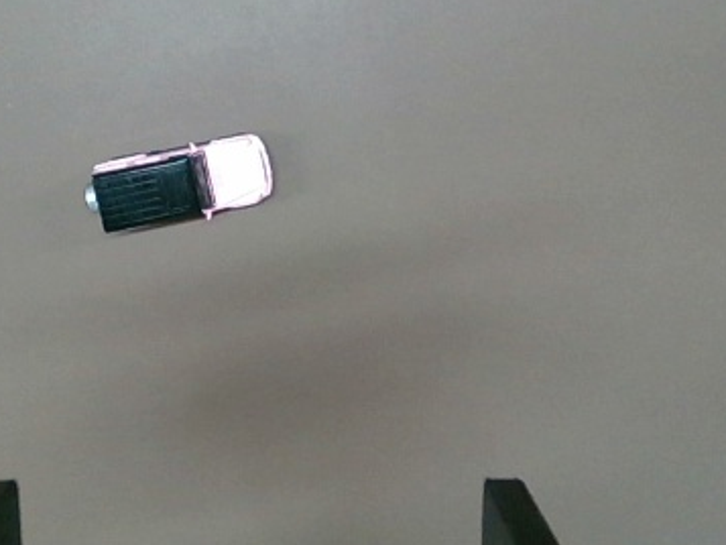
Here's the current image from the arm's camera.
depth at the point at [678, 310]: 642 millimetres
depth at the point at [421, 216]: 605 millimetres
depth at the point at [141, 535]: 646 millimetres
depth at the point at [245, 271]: 603 millimetres
depth at the point at [291, 204]: 594 millimetres
depth at the point at [275, 159]: 585 millimetres
the point at [548, 236] observed depth: 618 millimetres
d(the point at [141, 535], the point at [548, 236]): 402 millimetres
